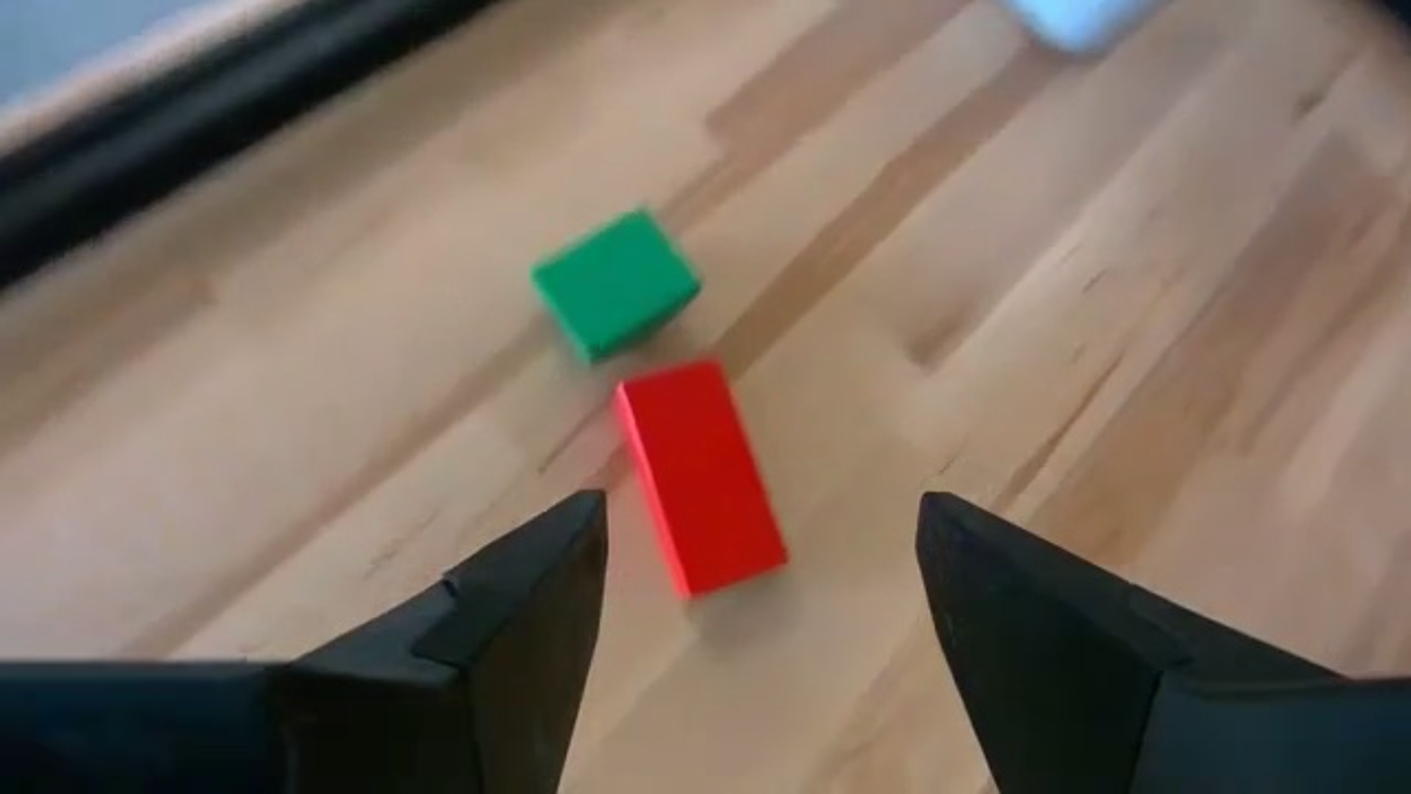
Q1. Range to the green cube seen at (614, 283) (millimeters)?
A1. Around 196 millimeters.

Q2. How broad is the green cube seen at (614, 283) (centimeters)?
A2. I'd put it at 4.0 centimeters.

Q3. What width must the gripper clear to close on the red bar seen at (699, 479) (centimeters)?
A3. 3.1 centimeters or so.

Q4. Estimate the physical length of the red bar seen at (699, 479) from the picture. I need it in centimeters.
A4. Looks like 6.0 centimeters.

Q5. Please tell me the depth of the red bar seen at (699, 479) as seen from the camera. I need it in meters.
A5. Looks like 0.193 meters.

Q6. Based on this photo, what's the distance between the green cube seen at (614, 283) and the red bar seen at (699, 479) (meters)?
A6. I get 0.058 meters.

